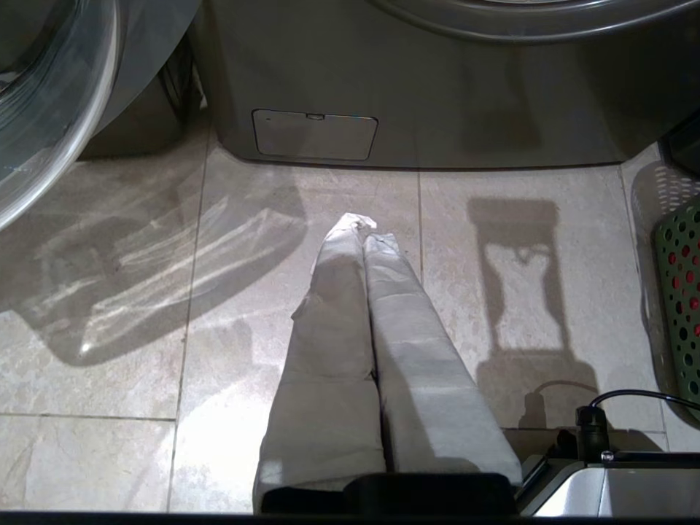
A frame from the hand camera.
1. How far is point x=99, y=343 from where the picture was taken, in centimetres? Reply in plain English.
The estimated depth of point x=99, y=343 from the camera is 63.1 cm.
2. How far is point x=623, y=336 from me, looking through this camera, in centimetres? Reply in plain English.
The z-distance from the camera to point x=623, y=336 is 71.5 cm.
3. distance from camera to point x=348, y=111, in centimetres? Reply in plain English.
The camera sees point x=348, y=111 at a depth of 60.0 cm.
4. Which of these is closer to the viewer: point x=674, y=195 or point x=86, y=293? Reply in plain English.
Of point x=86, y=293 and point x=674, y=195, the one nearer the lens is point x=86, y=293.
